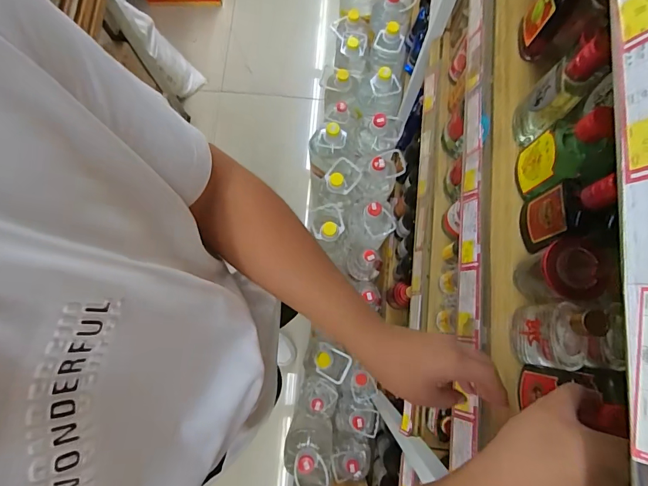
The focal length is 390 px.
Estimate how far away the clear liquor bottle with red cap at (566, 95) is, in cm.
45.4
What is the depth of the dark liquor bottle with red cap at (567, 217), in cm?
43.4
